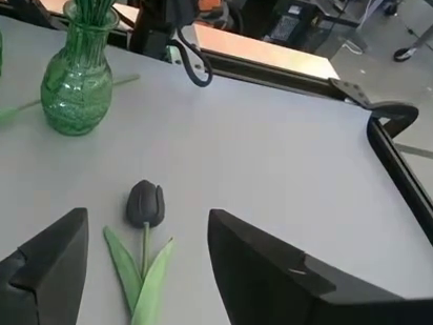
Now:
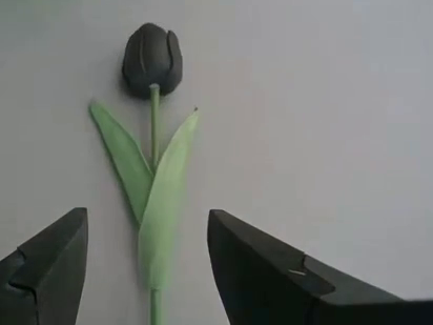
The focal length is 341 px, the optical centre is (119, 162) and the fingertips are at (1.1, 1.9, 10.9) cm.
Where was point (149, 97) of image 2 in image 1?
[143, 229]
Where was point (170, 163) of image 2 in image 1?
[154, 274]
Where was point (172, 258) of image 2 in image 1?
out of view
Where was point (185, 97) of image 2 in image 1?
[165, 229]
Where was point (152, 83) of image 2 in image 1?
[145, 221]
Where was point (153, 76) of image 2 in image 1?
[146, 216]
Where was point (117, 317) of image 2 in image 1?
out of view
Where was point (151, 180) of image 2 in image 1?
[141, 285]
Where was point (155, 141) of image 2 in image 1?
[144, 259]
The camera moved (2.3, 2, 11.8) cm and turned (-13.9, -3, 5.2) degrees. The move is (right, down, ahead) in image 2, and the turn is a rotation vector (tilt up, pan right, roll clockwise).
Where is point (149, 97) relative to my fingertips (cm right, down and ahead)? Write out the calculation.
Match in image 1: (143, 229)
Lens distortion: small
Corrected for the turn = (143, 229) rotated by (13.9, 3, -5.2) degrees = (163, 142)
Disparity in y = 142 - 97 = 45 px
Pixels from centre = 142 - 162 = -20 px
Depth = (focal length * move down - pixels from centre * move ahead) / disparity = (341 * 2 - (-20) * 11.8) / 45 = (682 - (-236)) / 45 = 918 / 45 = 20.4 cm
Right of the camera = (x - centre x) * depth / focal length = (149 - 119) * 20.4 / 341 = 1.8 cm
Down from the camera = (y - centre y) * depth / focal length = (97 - 162) * 20.4 / 341 = -3.9 cm
From the fingertips = (right, down, depth) - fingertips = (1.8, -3.9, 20.4) - (1.1, 1.9, 10.9) = (0.7, -5.8, 9.5) cm
Would closing now pinch that exact spot? no
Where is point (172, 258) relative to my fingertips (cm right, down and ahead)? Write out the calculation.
Match in image 1: out of view, so can't triangulate
Depth ~ 17.0 cm
Right of the camera = (x - centre x) * depth / focal length = (172 - 119) * 17.0 / 341 = 2.6 cm
Down from the camera = (y - centre y) * depth / focal length = (258 - 162) * 17.0 / 341 = 4.8 cm
From the fingertips = (right, down, depth) - fingertips = (2.6, 4.8, 17.0) - (1.1, 1.9, 10.9) = (1.5, 2.9, 6.1) cm
Would closing now pinch that exact spot? no
